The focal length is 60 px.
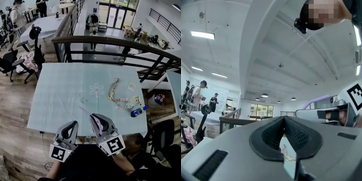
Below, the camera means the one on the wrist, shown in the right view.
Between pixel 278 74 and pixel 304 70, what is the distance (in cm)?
193.5

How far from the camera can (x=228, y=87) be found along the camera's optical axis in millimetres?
4743

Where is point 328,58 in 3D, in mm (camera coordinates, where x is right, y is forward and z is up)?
(2702, 1862, 1612)

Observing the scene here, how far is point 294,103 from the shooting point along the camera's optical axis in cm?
691.7

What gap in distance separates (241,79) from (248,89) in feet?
17.45

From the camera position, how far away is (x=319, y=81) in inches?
170.90

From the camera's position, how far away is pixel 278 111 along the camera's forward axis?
24.936 feet

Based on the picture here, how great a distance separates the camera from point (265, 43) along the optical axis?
2168mm

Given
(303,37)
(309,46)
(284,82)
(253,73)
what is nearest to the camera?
(303,37)

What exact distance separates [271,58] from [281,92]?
15.889ft

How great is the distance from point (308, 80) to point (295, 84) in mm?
1373

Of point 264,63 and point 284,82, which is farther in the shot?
point 284,82

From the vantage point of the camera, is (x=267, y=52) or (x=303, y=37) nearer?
(x=303, y=37)

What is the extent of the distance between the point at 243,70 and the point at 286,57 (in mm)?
2123

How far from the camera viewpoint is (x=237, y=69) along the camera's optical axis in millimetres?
4173

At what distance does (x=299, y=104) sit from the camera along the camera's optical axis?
21.085 ft

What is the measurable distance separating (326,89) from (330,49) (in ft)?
12.99

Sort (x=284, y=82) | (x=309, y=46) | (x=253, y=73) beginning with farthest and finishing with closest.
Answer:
(x=284, y=82)
(x=253, y=73)
(x=309, y=46)

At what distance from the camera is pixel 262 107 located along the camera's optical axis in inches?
310.86

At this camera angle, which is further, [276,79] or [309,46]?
[276,79]

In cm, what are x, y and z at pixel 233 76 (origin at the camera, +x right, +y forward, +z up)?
(-337.0, 494.3, 122.9)

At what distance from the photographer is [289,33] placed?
5.275 feet

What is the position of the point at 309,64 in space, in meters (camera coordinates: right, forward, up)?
(2.154, 2.882, 1.528)
